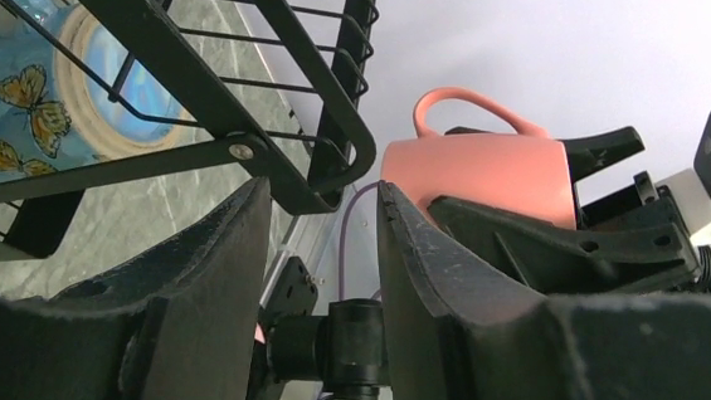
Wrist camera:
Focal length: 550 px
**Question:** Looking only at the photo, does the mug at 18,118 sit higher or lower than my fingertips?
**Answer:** In the photo, the mug at 18,118 appears higher than the fingertips.

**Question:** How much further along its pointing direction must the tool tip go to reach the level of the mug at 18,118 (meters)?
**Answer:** To be level with the mug at 18,118, the gripper must still advance 0.076 m.

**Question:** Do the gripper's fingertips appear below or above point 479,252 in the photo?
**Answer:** The gripper's fingertips appear above point 479,252 in the photo.

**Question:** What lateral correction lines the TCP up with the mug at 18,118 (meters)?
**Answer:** Centering the tool tip on the mug at 18,118 calls for a sideways translation of 0.144 m to the left.

